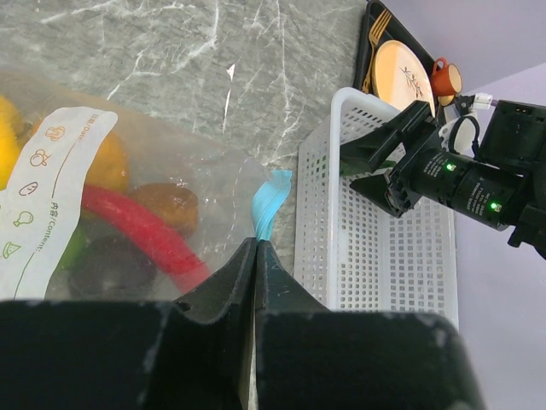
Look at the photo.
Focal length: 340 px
The distance between the lens and point (136, 225) is 27.5 centimetres.
Measured from the camera, the farther of point (29, 44) and point (281, 289) is point (29, 44).
From where the picture was taken, point (289, 146) is about 46.2 centimetres away.
Seen from the camera, point (280, 163) lies at a depth of 44.8 centimetres.
From the lens, point (428, 220) is about 51.7 centimetres away.
The distance from the camera to point (260, 23) is 45.9 centimetres.
Point (428, 220) and point (29, 44) sit about 53.6 centimetres from each other.
Taking depth into account, point (281, 289) and point (136, 225) are 21.9 centimetres apart.
